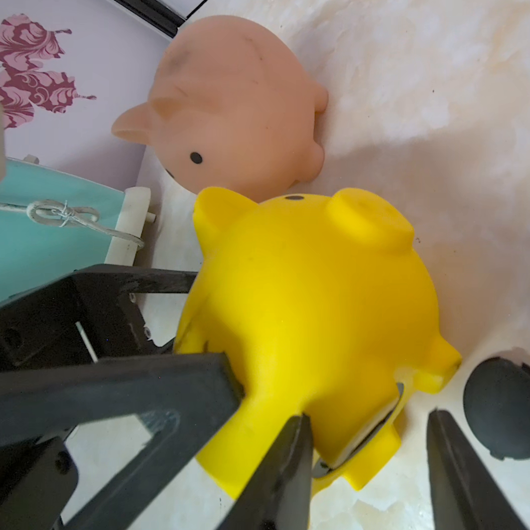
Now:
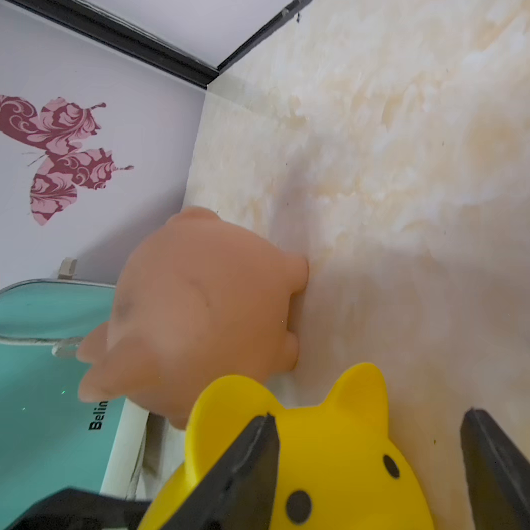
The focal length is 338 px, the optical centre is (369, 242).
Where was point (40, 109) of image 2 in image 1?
[1, 20]
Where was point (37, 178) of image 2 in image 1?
out of view
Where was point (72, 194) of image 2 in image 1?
[28, 113]
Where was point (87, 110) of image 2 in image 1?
[51, 33]
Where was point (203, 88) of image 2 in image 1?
[171, 32]
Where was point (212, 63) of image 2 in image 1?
[182, 11]
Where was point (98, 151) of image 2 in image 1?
[59, 74]
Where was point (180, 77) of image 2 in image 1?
[149, 19]
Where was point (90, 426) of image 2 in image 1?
hidden
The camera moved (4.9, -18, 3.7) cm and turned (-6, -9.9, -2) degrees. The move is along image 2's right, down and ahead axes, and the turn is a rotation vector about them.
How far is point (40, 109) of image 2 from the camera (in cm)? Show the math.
In image 1: (1, 20)
Lens distortion: small, but non-square pixels can throw off triangulation
Depth by eye ≈ 48.0 cm
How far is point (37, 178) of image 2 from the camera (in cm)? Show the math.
In image 1: out of view, so can't triangulate
Depth by eye ≈ 48.6 cm
